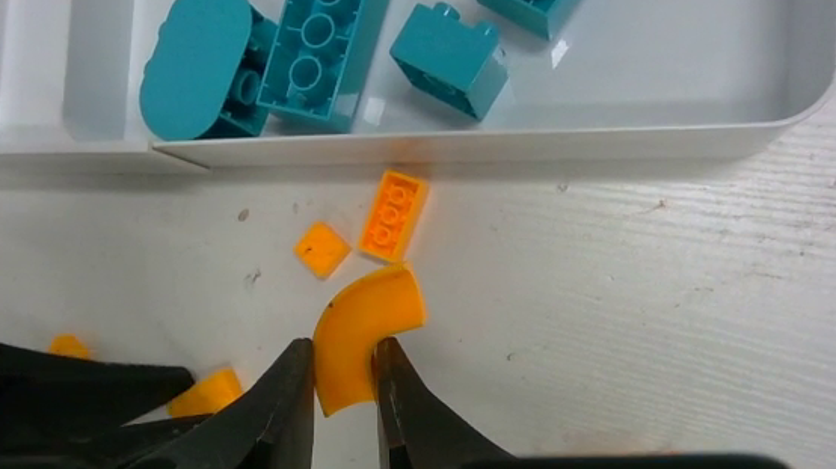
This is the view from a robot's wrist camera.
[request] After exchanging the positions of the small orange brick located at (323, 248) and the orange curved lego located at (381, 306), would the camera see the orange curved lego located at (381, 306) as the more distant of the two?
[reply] Yes
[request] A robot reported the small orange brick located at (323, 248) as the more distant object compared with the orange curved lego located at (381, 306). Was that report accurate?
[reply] Yes
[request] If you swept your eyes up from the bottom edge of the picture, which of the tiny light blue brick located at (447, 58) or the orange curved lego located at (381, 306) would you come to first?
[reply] The orange curved lego
